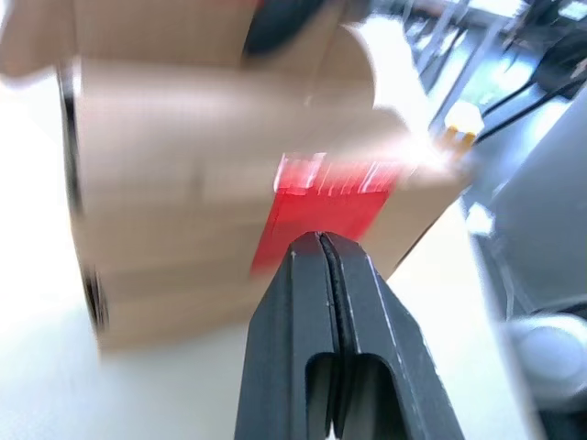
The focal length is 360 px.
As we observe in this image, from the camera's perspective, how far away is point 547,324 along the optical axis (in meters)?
0.409

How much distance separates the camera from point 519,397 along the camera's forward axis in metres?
0.195

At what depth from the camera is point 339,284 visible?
69mm

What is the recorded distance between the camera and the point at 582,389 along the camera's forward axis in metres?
0.337

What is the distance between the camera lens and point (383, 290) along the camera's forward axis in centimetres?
7.0

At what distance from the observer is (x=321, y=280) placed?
68 mm

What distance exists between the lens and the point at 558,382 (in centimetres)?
35.5

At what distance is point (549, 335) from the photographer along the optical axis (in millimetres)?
396

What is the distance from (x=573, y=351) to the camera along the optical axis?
365mm
